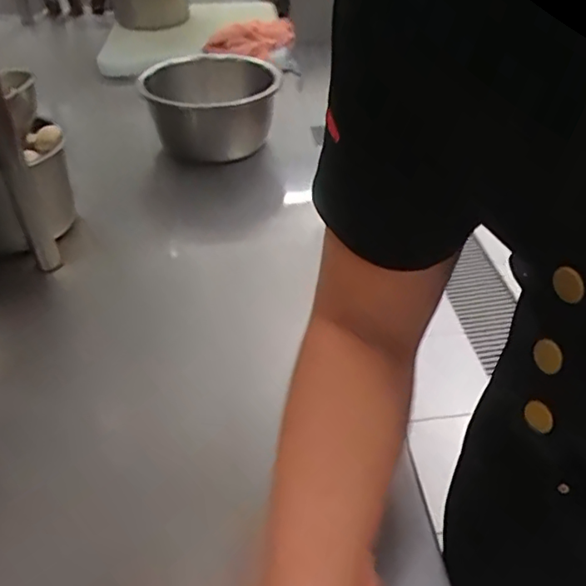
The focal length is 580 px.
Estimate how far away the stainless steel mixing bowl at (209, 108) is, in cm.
81.1
